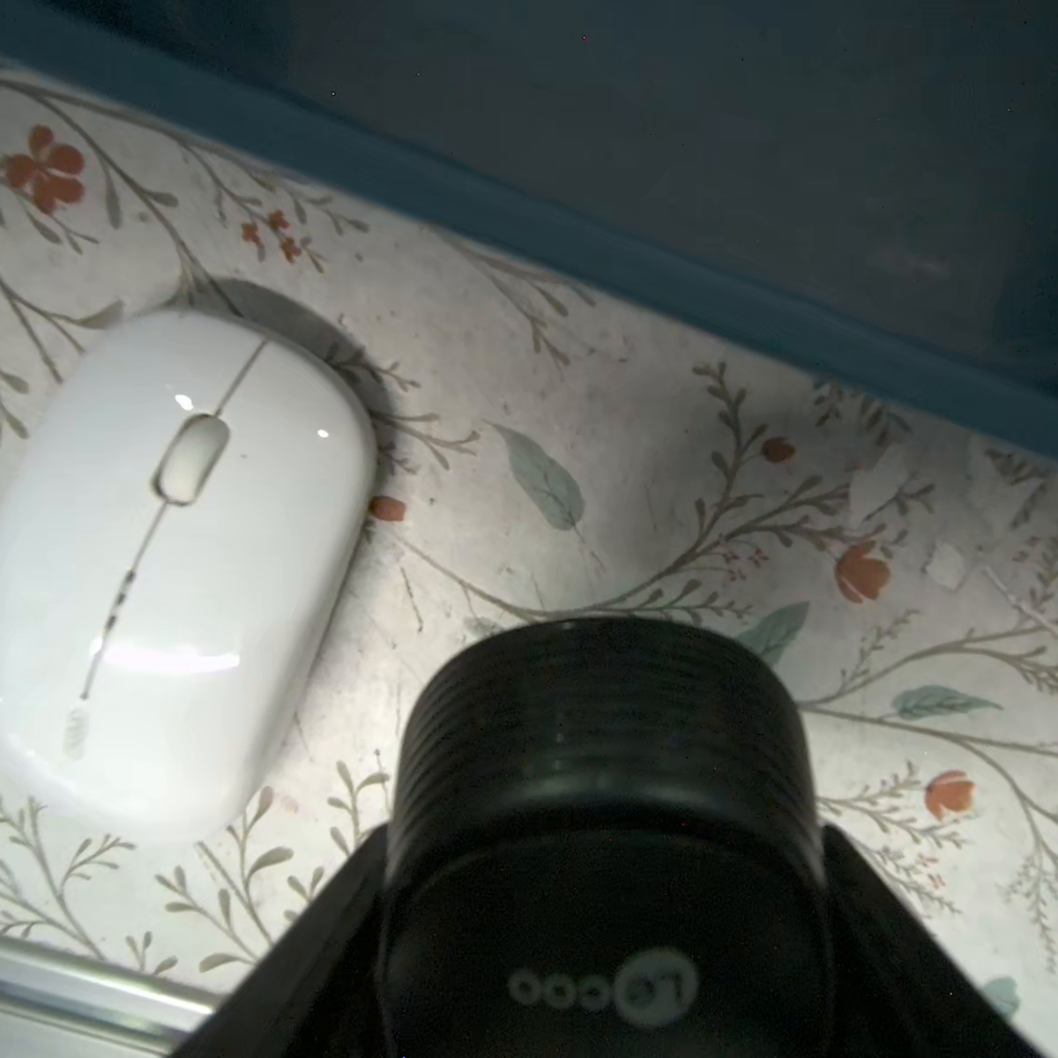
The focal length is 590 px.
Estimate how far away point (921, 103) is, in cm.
11.1
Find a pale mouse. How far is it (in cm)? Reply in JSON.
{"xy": [178, 516], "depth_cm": 10.6}
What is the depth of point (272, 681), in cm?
11.0
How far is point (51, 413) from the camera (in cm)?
10.7
